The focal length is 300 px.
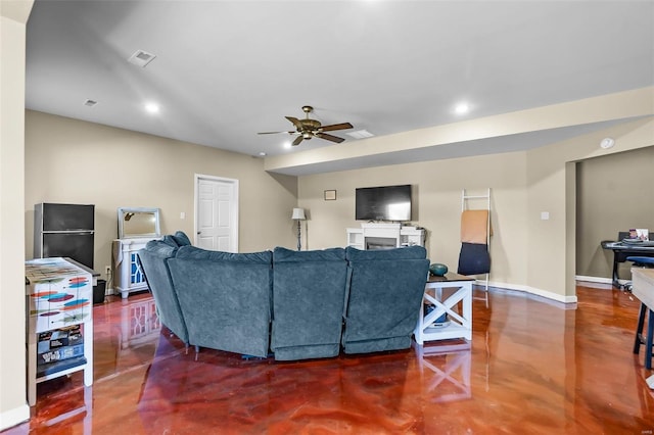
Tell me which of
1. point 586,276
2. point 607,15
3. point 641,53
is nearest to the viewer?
point 607,15

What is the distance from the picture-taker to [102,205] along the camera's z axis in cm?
445

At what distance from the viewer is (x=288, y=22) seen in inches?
85.1

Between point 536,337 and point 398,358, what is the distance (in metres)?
1.54

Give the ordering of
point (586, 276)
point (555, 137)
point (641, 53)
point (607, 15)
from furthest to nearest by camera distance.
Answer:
point (586, 276)
point (555, 137)
point (641, 53)
point (607, 15)

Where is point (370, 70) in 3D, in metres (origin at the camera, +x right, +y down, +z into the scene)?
(0.41, -1.38, 2.85)

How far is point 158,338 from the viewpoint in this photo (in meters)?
2.91

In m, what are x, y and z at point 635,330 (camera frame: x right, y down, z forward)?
(3.20, 1.17, 3.13)

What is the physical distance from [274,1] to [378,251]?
191 centimetres

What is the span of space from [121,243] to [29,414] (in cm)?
304

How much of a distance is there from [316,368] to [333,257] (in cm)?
87

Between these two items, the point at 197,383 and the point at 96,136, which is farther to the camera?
the point at 96,136

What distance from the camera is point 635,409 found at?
183cm

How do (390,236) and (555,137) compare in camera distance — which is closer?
(555,137)

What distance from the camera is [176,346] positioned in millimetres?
2721

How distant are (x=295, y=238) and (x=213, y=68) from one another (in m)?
5.03

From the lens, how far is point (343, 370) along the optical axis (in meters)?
2.30

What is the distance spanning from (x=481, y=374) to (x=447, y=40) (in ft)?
8.42

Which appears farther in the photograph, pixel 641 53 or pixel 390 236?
pixel 390 236

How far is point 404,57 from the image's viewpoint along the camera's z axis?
261 centimetres

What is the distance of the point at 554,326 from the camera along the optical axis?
3.26m

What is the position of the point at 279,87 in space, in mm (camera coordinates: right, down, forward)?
(-500, -1372, 3176)

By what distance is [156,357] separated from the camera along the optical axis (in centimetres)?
250
